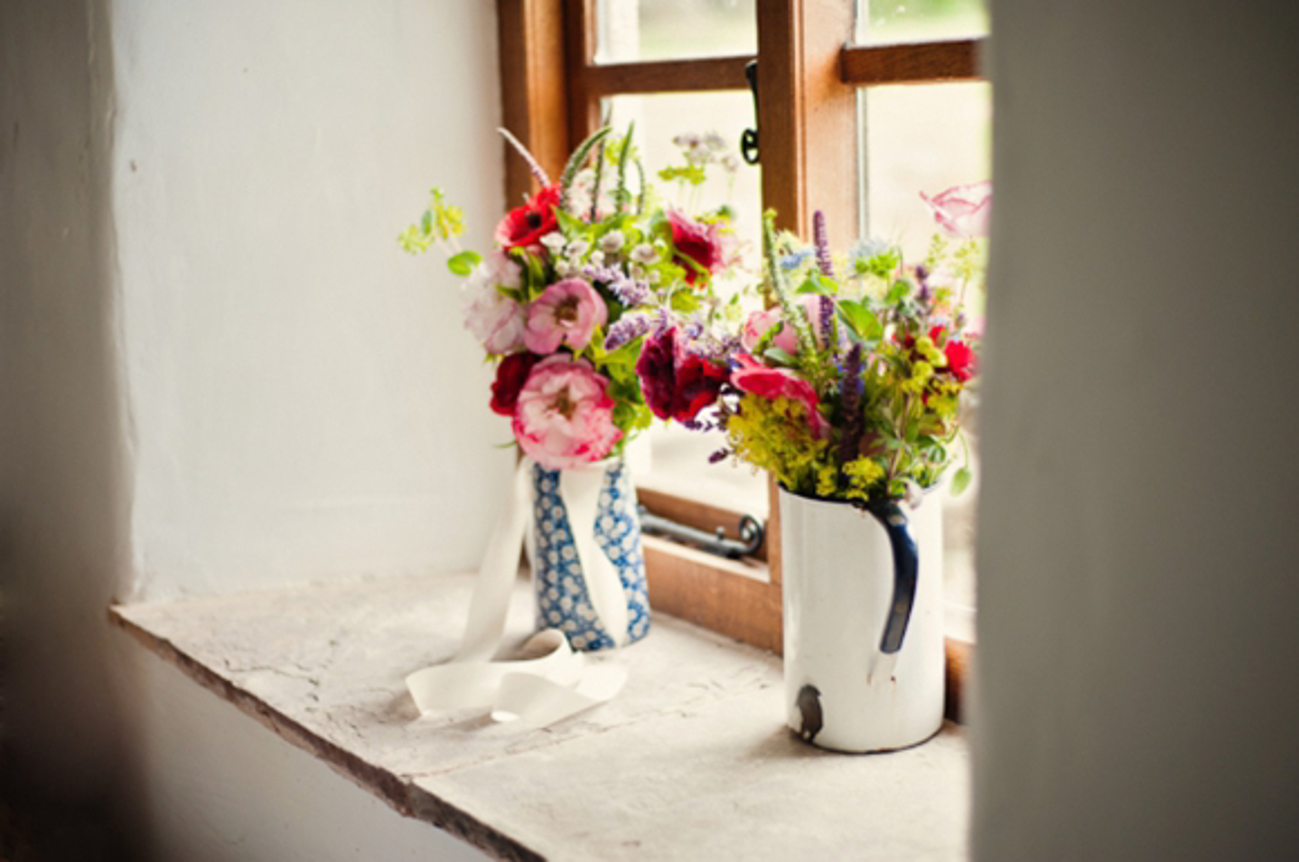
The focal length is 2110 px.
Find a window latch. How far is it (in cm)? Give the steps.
Pixel: (708, 538)
Opposite edges: (641, 525), (760, 542)
Apparent span = sqrt((760 - 641)^2 + (542 - 525)^2) = 120 px
Real span: about 9.6 cm
Distance from the camera = focal length * real span / apparent span = 2110 * 9.6 / 120 = 168.8 cm
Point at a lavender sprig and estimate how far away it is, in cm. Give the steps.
Pixel: (852, 406)
Opposite edges: (847, 462), (854, 343)
Apparent span = sqrt((854 - 847)^2 + (462 - 343)^2) = 119 px
Real span: about 7.6 cm
Distance from the camera = focal length * real span / apparent span = 2110 * 7.6 / 119 = 134.8 cm
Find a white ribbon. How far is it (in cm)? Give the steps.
Pixel: (549, 648)
Opposite edges: (496, 719), (592, 466)
Apparent span = sqrt((592 - 496)^2 + (719 - 466)^2) = 271 px
Real span: about 19.9 cm
Distance from the camera = focal length * real span / apparent span = 2110 * 19.9 / 271 = 154.9 cm
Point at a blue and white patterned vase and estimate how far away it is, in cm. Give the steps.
Pixel: (567, 558)
Opposite edges: (581, 469), (592, 650)
Apparent span = sqrt((592 - 581)^2 + (650 - 469)^2) = 181 px
Real span: about 13.9 cm
Distance from the camera = focal length * real span / apparent span = 2110 * 13.9 / 181 = 162.0 cm
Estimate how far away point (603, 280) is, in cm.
149.7
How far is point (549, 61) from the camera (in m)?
1.79
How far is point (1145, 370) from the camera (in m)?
1.02
